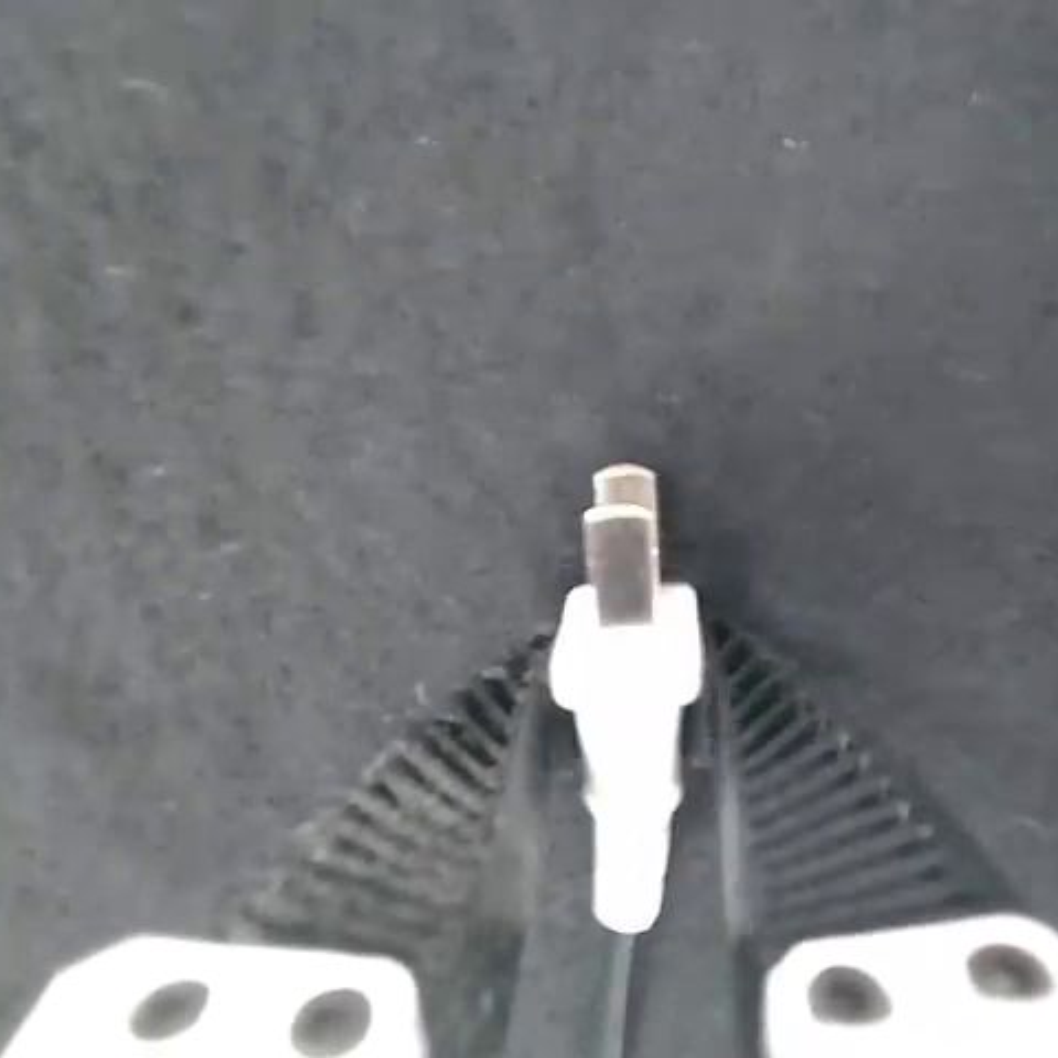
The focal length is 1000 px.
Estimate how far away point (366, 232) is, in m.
0.100
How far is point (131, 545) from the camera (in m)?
0.111
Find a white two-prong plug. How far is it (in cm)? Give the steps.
Location: (624, 640)
Opposite edges: (549, 685), (681, 709)
Size in pixels = √((681 − 549)² + (709 − 685)²) = 134 px
Real size ≈ 1.5 cm
Depth = focal length × real size / size in pixels = 1000 × 1.5 / 134 = 11.2 cm
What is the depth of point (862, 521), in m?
0.110
